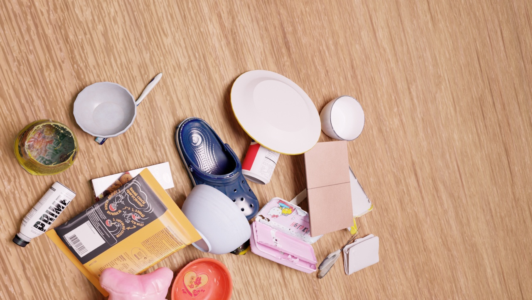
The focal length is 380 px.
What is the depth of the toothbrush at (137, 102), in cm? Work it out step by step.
Opposite edges: (162, 75), (97, 142)
True size across the view ≈ 18.2 cm
Size in pixels = √((162 − 97)² + (142 − 75)²) = 93 px
Depth = focal length × true size / size in pixels = 380 × 18.2 / 93 = 74.4 cm
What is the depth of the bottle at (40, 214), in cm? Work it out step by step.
Opposite edges: (67, 187), (17, 244)
True size across the view ≈ 12.9 cm
Size in pixels = √((67 − 17)² + (244 − 187)²) = 76 px
Depth = focal length × true size / size in pixels = 380 × 12.9 / 76 = 64.5 cm
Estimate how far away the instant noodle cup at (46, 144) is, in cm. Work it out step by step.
Opposite edges: (14, 148), (78, 148)
True size across the view ≈ 10.6 cm
Size in pixels = 78 − 14 = 64 px
Depth = focal length × true size / size in pixels = 380 × 10.6 / 64 = 62.9 cm
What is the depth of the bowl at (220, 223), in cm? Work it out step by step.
Opposite edges: (213, 187), (213, 254)
True size across the view ≈ 12.7 cm
Size in pixels = 254 − 187 = 67 px
Depth = focal length × true size / size in pixels = 380 × 12.7 / 67 = 72.0 cm
